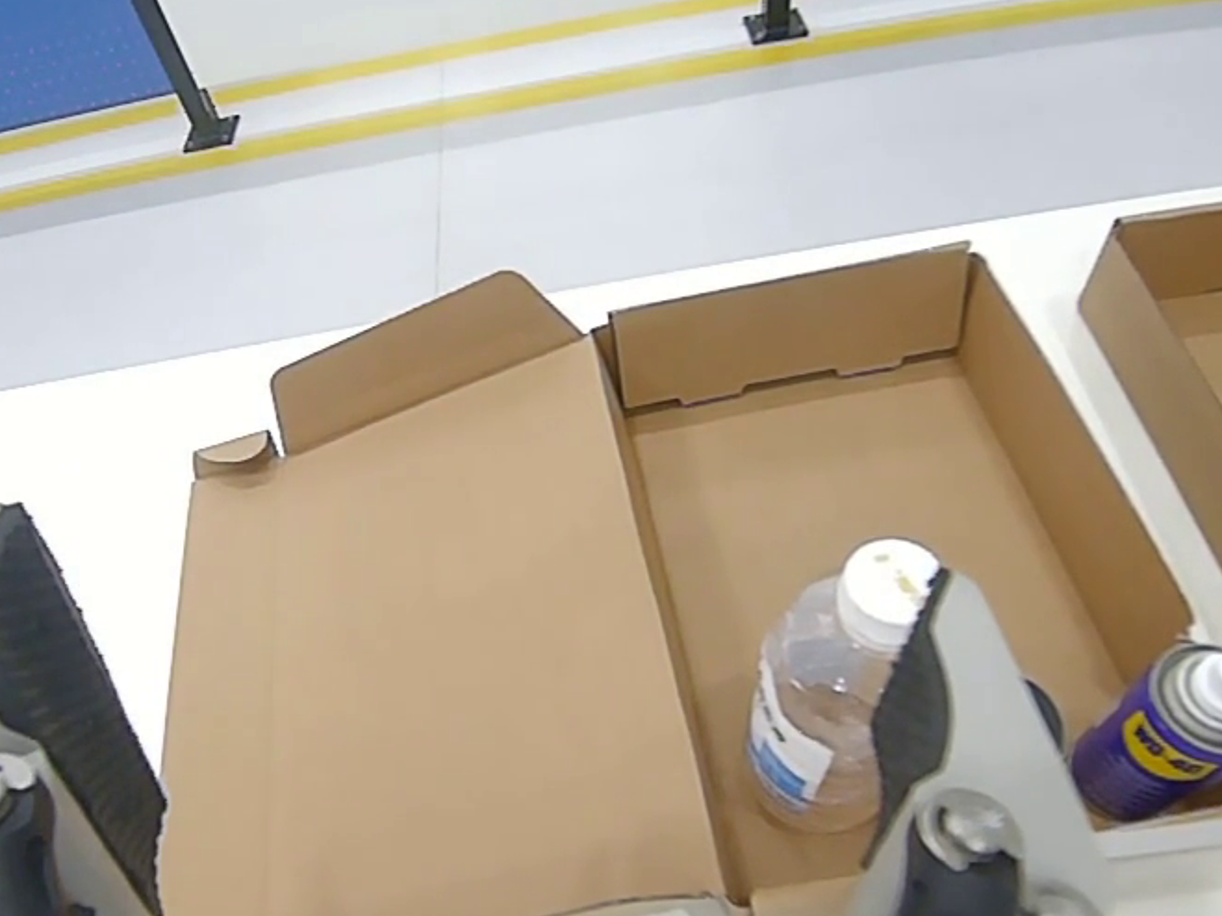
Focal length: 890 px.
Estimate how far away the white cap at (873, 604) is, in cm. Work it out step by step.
Real span: about 3.5 cm
Edge pixels: (855, 642), (906, 540)
Apparent span = sqrt((906 - 855)^2 + (642 - 540)^2) = 114 px
Distance = focal length * real span / apparent span = 890 * 3.5 / 114 = 27.3 cm
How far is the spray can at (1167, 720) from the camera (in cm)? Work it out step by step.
Real span: about 4.3 cm
Edge pixels: (1137, 683), (1215, 780)
Apparent span = sqrt((1215 - 1137)^2 + (780 - 683)^2) = 124 px
Distance = focal length * real span / apparent span = 890 * 4.3 / 124 = 30.9 cm
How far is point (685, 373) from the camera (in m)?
0.524
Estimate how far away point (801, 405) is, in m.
0.526
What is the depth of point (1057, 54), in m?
1.966
